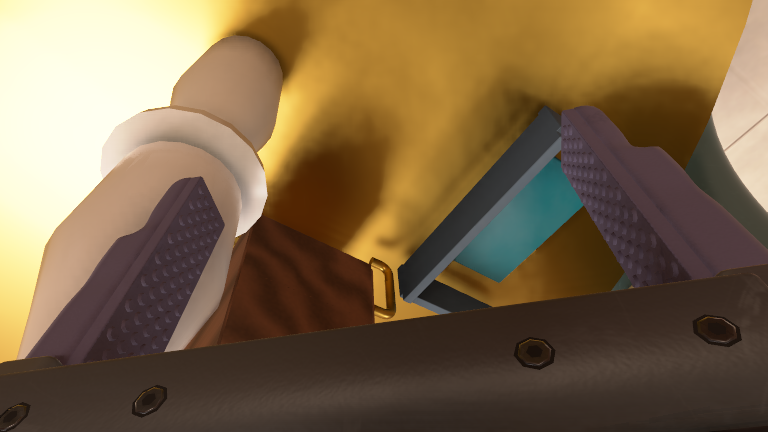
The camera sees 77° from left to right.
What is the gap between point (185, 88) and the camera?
25.6 cm

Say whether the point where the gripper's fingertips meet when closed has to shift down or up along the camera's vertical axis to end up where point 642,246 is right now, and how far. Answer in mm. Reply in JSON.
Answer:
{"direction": "down", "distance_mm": 20}

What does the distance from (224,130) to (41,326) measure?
0.105 m

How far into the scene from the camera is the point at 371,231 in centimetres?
42.4

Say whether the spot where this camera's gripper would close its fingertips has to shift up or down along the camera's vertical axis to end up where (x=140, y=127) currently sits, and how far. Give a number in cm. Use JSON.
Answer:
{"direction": "up", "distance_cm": 2.3}

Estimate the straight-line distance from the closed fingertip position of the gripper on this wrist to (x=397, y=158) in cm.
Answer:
23.1

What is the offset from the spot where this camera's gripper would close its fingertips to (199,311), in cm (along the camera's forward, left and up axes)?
(1.0, 6.1, -4.6)

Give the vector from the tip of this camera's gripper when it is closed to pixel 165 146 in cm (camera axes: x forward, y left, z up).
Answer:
(4.3, 8.7, 1.4)

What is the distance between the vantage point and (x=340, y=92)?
0.346m

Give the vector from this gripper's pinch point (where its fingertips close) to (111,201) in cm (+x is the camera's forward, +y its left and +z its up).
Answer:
(0.6, 8.8, -0.9)

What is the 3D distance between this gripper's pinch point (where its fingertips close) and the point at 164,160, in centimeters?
9.0

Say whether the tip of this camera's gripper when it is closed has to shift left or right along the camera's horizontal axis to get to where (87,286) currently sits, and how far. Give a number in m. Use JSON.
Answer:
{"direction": "left", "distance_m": 0.068}

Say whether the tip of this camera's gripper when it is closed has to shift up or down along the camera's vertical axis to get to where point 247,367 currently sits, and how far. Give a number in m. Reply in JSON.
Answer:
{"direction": "down", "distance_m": 0.035}

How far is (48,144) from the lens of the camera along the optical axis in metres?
0.361

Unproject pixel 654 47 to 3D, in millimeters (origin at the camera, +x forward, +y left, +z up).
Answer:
(337, -189, 118)

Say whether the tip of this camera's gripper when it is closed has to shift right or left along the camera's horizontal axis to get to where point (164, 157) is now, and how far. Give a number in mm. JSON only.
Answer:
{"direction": "left", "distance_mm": 84}

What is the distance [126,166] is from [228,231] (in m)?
0.045

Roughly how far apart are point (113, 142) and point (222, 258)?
3.18 inches

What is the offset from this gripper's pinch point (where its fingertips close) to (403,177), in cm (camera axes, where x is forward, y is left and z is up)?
(24.0, -1.7, 1.7)

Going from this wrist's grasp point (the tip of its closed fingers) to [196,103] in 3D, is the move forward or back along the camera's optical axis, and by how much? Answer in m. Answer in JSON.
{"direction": "forward", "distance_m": 0.091}
